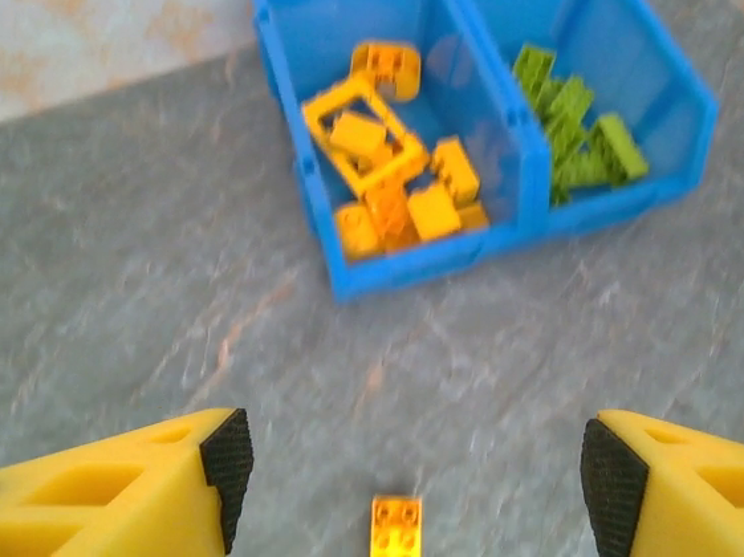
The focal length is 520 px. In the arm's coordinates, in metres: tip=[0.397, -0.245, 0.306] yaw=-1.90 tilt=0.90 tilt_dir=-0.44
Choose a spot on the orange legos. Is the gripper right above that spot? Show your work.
Orange legos: at (417, 206)
Where the gripper would land: (365, 470)
Error right in the image ≈ 0.033 m
Error up in the image ≈ 0.186 m
Image right, in the arm's axes = (cos(yaw), sin(yaw)) = (cos(-1.90), sin(-1.90)) = (-0.323, -0.946)
Image up, in the arm's axes = (-sin(yaw), cos(yaw)) = (0.946, -0.323)
Move = error right × image right + error up × image up = 0.033 × (-0.323, -0.946) + 0.186 × (0.946, -0.323) = (0.165, -0.091) m
Goal = tip + move = (0.397, -0.245) + (0.165, -0.091) = (0.562, -0.336) m
Distance to move = √(0.165² + (-0.091)²) = 0.188 m
Lined up (within 0.02 m)? 0.188 ≥ 0.02, so no
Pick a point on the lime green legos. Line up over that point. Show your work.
Lime green legos: at (576, 146)
Where the gripper would land: (365, 470)
Error right in the image ≈ 0.174 m
Error up in the image ≈ 0.257 m
Image right, in the arm's axes = (cos(yaw), sin(yaw)) = (cos(-1.90), sin(-1.90)) = (-0.323, -0.946)
Image up, in the arm's axes = (-sin(yaw), cos(yaw)) = (0.946, -0.323)
Move = error right × image right + error up × image up = 0.174 × (-0.323, -0.946) + 0.257 × (0.946, -0.323) = (0.187, -0.248) m
Goal = tip + move = (0.397, -0.245) + (0.187, -0.248) = (0.584, -0.493) m
Distance to move = √(0.187² + (-0.248)²) = 0.311 m
Lined up before moving (within 0.02 m)? 0.311 ≥ 0.02, so no
